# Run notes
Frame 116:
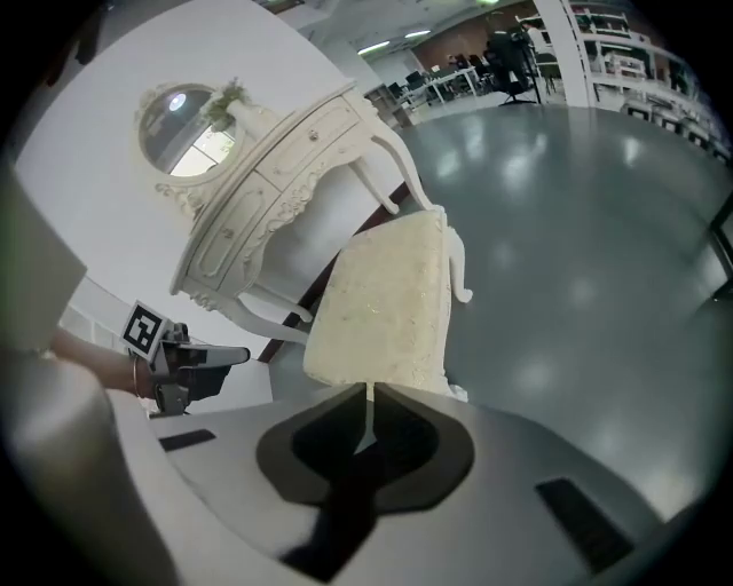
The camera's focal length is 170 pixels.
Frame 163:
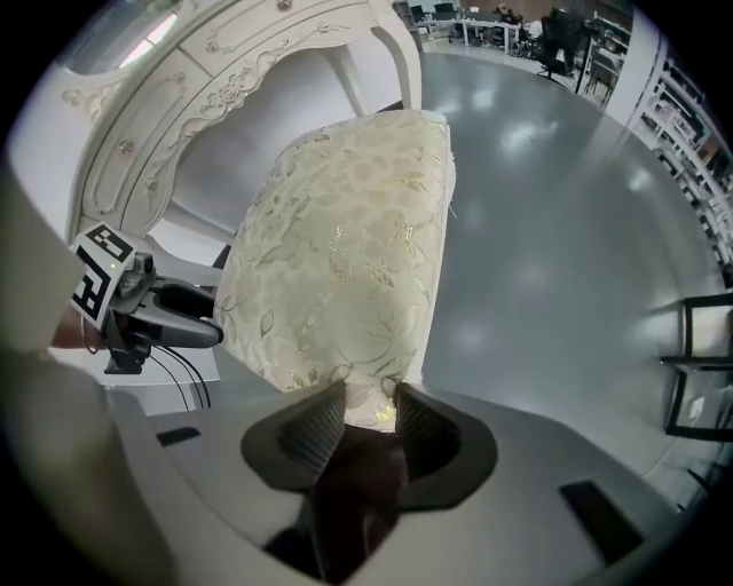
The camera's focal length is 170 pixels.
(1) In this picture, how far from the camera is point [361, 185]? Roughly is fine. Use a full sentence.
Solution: The distance from the camera to point [361, 185] is 5 in.
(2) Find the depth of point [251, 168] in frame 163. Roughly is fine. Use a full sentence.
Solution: Point [251, 168] in frame 163 sits 24 in from the camera.
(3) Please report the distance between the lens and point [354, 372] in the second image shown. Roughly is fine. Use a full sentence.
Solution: Seen from the camera, point [354, 372] in the second image shown lies at a depth of 4 in.
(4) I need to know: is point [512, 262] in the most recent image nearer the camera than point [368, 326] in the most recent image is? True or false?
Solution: false
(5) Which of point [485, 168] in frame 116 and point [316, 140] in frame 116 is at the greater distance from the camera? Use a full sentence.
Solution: As for point [485, 168] in frame 116 and point [316, 140] in frame 116, the farther away is point [485, 168] in frame 116.
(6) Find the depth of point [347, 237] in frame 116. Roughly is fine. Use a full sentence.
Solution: The camera is separated from point [347, 237] in frame 116 by 44 in.
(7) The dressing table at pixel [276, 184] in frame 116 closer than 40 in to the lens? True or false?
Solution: true
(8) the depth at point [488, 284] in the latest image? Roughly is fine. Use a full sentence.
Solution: Measured from the camera, point [488, 284] in the latest image is 18 in away.
